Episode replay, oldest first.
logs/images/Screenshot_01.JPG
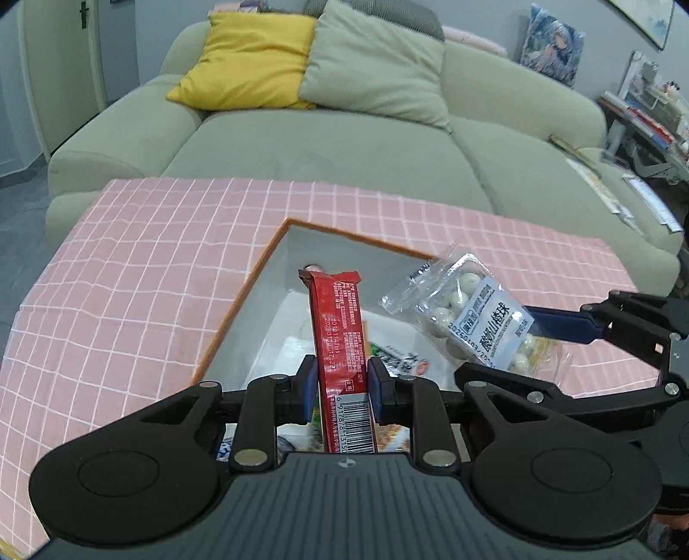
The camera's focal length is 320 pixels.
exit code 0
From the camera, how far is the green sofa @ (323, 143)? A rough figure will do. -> 635 mm
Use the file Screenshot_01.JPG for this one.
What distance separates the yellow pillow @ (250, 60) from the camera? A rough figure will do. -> 684 mm
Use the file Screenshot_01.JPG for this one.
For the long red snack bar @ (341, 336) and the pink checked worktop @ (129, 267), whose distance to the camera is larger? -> the pink checked worktop
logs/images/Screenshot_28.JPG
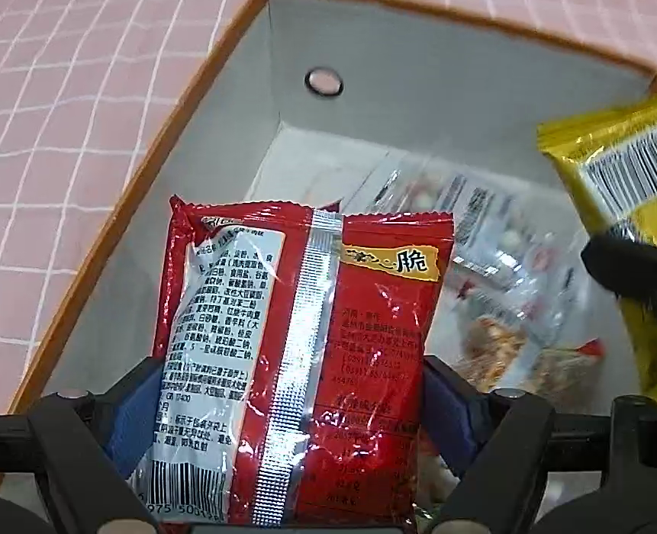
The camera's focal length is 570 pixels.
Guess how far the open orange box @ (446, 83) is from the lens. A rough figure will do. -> 287 mm
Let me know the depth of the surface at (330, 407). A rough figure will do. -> 128 mm
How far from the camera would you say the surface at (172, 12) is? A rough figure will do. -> 417 mm
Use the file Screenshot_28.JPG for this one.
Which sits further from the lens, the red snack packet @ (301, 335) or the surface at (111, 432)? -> the red snack packet @ (301, 335)
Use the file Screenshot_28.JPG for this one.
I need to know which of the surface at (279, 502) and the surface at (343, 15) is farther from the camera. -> the surface at (343, 15)
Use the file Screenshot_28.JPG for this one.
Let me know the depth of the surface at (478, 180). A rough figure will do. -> 331 mm
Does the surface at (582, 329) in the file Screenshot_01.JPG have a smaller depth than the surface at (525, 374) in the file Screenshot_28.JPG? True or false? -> true
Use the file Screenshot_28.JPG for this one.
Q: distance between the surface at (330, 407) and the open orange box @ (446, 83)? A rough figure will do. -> 214 mm
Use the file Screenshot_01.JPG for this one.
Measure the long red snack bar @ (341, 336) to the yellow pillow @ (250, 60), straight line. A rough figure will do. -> 874 mm
